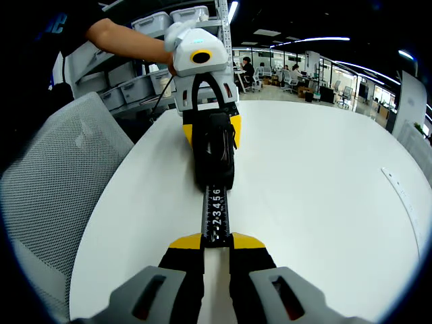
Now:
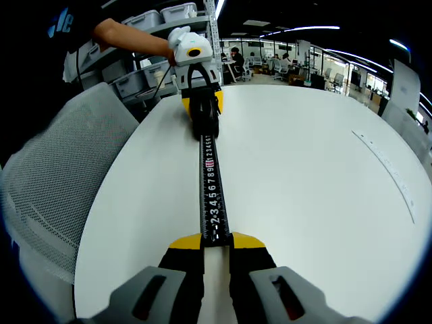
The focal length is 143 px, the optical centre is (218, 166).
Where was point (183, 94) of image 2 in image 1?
[185, 118]
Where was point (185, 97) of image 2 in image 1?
[187, 123]
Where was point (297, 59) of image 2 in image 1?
[306, 71]
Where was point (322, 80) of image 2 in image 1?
[332, 93]
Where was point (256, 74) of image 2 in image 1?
[265, 85]
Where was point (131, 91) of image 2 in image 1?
[136, 97]
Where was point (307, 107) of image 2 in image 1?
[334, 135]
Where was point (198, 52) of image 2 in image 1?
[206, 56]
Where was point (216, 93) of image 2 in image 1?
[231, 118]
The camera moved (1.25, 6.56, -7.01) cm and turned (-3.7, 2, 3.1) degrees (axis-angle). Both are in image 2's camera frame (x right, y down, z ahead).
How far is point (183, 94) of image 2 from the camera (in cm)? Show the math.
Same point in image 1: (185, 118)
Lens distortion: too large to triangulate
Estimated depth ≈ 25.8 cm
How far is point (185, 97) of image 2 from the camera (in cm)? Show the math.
Same point in image 1: (187, 123)
Lens distortion: too large to triangulate
Estimated depth ≈ 25.8 cm
